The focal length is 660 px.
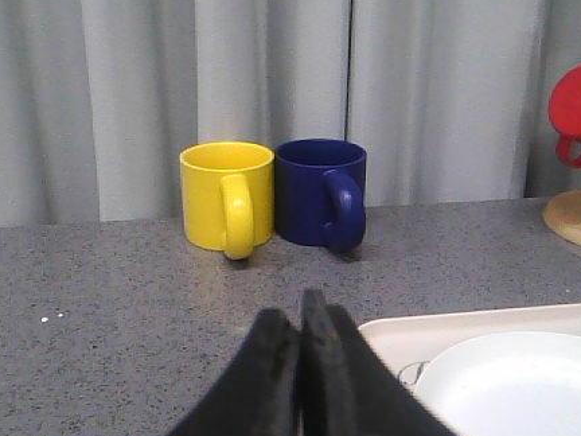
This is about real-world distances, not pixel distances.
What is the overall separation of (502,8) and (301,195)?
0.270 meters

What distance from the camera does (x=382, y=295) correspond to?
1.765 feet

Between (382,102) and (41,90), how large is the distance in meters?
0.342

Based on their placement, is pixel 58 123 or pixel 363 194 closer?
pixel 363 194

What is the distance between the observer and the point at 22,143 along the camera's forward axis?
0.659 metres

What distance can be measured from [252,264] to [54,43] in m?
0.296

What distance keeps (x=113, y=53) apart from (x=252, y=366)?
579mm

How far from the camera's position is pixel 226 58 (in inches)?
25.04

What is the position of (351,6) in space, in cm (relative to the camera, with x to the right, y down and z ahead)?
(5.9, -20.5, 63.3)

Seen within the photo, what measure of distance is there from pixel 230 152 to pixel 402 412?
1.937 ft

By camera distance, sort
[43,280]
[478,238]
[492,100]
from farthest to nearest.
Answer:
[492,100], [478,238], [43,280]

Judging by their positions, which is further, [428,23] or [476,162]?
[476,162]

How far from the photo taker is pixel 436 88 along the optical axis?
2.218ft

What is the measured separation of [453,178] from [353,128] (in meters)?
0.132

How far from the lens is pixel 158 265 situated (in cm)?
59.2

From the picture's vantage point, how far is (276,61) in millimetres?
662

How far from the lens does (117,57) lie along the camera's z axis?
62.6 centimetres

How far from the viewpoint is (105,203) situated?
0.684m

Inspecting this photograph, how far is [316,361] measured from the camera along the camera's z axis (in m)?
0.104

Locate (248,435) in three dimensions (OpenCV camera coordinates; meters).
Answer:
(-0.005, 0.025, 0.076)

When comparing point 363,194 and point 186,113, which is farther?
point 186,113

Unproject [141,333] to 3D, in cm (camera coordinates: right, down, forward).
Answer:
(-11.0, 8.5, 49.2)

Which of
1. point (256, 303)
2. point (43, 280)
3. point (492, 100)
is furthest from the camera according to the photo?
point (492, 100)
